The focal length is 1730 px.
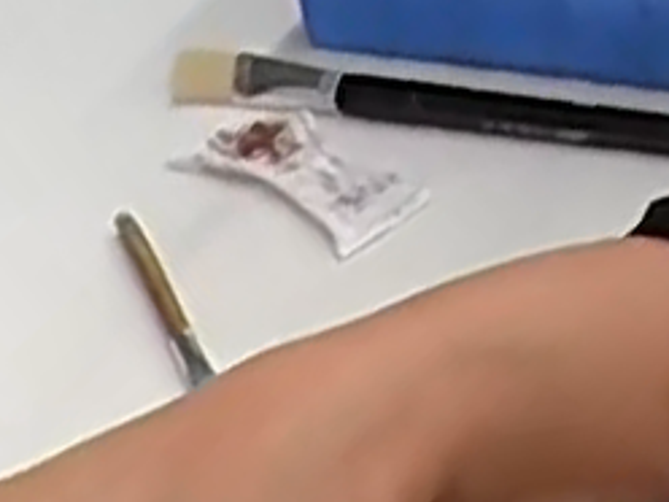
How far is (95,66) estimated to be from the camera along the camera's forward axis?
2.393 feet

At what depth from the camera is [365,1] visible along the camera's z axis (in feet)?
2.26

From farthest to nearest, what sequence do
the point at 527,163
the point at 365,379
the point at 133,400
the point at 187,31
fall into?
the point at 187,31 > the point at 527,163 > the point at 133,400 > the point at 365,379

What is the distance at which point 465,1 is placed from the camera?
0.67 meters

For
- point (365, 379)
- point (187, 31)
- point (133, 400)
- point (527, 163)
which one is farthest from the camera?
point (187, 31)

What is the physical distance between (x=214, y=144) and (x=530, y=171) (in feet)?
0.40

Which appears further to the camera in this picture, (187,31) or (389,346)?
(187,31)

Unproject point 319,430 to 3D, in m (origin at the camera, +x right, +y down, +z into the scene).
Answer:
(-0.002, 0.028, 0.271)

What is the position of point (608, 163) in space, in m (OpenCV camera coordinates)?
(0.099, -0.032, 0.624)

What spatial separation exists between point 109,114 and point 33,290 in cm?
10.3

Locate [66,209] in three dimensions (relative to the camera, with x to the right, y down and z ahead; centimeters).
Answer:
(-10.1, -1.6, 65.6)

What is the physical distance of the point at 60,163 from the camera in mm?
682

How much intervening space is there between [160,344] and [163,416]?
296mm

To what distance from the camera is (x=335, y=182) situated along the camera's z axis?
2.067 ft

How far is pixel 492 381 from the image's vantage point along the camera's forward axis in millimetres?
274

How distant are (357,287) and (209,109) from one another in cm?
13.1

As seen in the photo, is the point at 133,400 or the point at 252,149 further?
the point at 252,149

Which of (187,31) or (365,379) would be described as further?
(187,31)

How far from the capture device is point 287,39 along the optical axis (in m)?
0.72

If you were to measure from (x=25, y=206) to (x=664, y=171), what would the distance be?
24.2 centimetres

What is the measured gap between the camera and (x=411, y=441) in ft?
0.89

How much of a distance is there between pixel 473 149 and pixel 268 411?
1.210 feet

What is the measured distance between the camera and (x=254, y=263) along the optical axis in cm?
60.1
